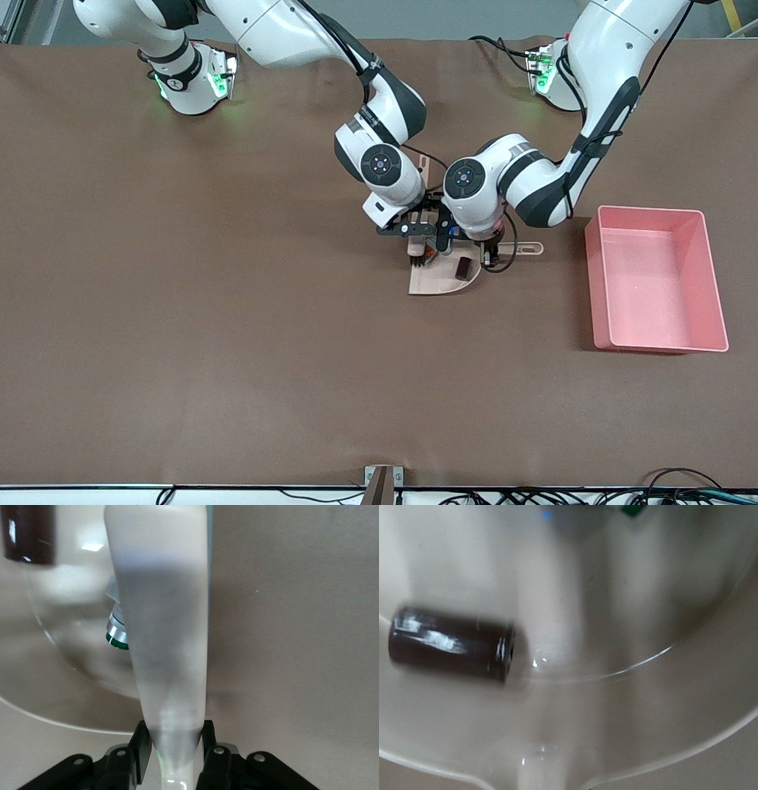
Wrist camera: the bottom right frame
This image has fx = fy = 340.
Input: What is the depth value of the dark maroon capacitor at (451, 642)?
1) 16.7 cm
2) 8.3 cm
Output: 1) 16.7 cm
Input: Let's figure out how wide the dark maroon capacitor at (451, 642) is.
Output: 2.9 cm.
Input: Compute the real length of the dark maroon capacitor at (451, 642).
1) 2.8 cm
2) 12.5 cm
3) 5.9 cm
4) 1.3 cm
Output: 3) 5.9 cm
